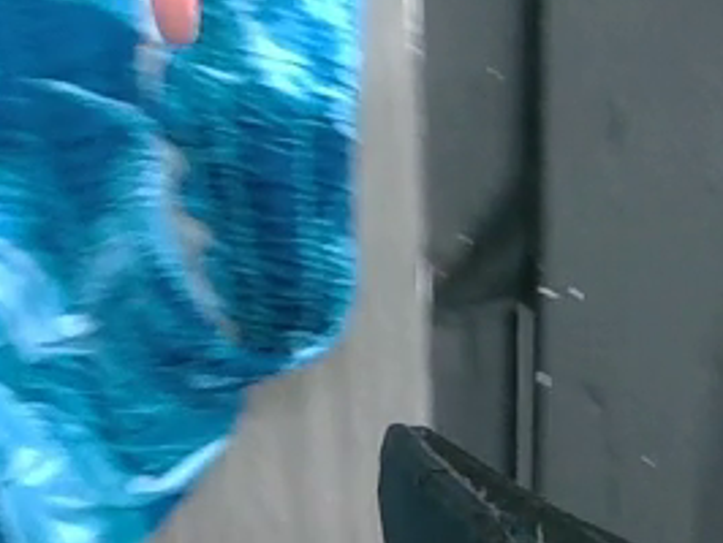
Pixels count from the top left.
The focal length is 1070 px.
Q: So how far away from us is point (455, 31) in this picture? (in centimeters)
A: 28.8 centimeters
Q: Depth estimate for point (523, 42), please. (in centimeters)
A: 28.7 centimeters
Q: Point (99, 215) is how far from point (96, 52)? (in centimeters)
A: 3.8 centimeters
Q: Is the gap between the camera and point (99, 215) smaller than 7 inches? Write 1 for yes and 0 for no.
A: 0
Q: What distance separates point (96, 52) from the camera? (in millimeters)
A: 240 millimeters
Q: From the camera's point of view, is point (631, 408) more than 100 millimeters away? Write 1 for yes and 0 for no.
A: 1
